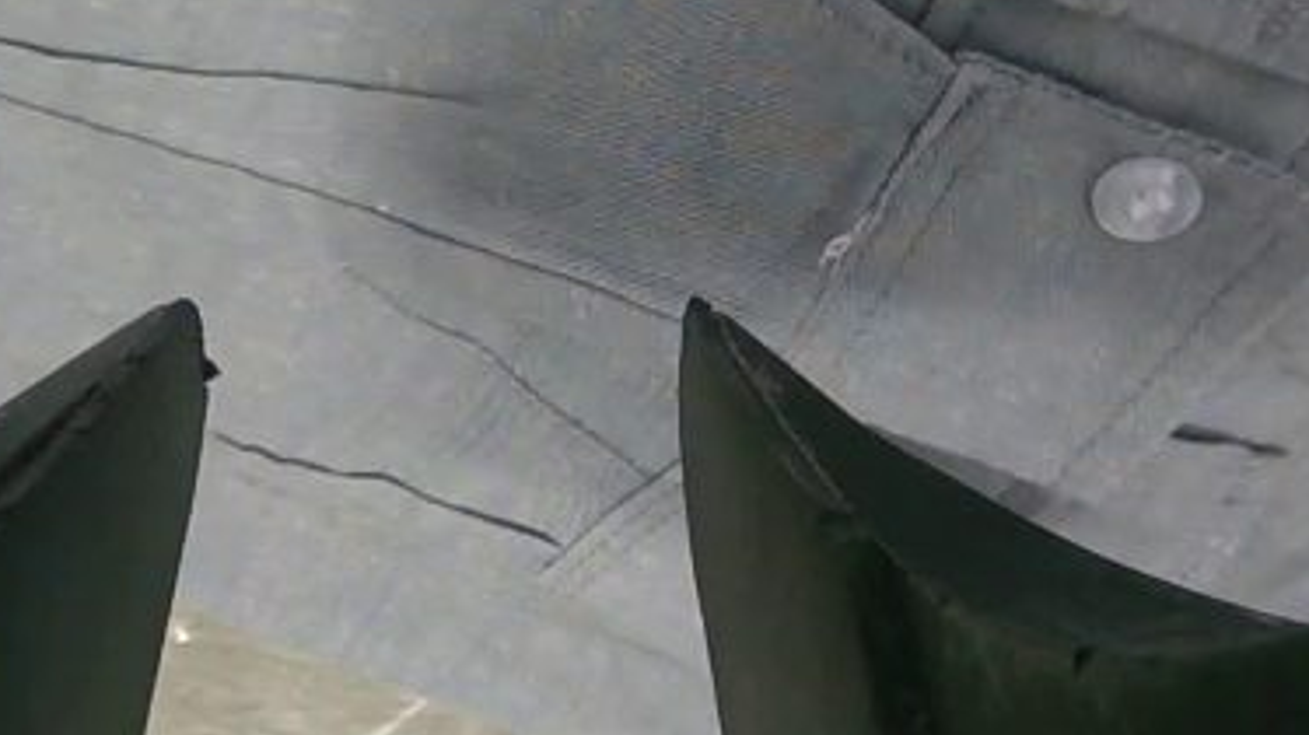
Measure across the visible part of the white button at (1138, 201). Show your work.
Physical span ~ 1.4 cm
Edge pixels: (1090, 201), (1202, 201)
Span in the image = 1202 - 1090 = 112 px
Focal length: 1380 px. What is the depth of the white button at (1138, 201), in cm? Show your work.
Depth = focal length * physical span / span in the image = 1380 * 1.4 / 112 = 17.2 cm
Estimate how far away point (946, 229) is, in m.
0.186
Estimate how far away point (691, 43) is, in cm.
17.6
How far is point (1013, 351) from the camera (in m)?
0.197
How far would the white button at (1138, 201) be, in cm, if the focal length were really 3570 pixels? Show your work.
Depth = focal length * physical span / span in the image = 3570 * 1.4 / 112 = 44.6 cm
